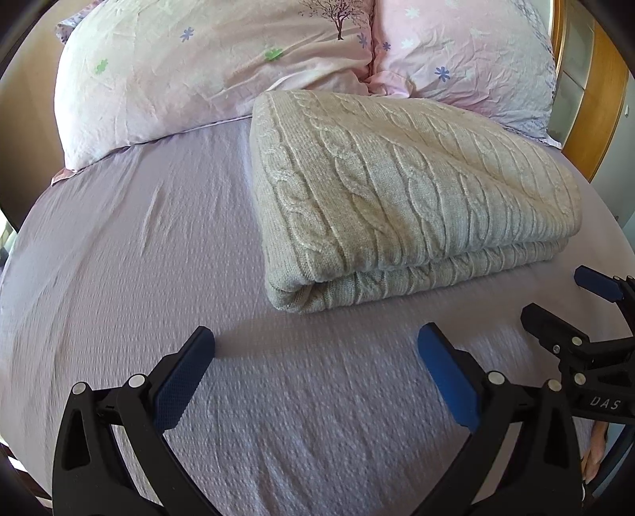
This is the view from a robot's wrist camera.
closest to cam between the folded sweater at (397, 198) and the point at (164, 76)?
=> The folded sweater at (397, 198)
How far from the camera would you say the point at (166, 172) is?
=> 207 mm
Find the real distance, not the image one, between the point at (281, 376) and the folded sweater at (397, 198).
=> 95 mm
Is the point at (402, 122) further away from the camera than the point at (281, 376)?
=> Yes
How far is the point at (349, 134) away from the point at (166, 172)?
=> 199 mm
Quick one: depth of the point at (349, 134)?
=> 108 mm
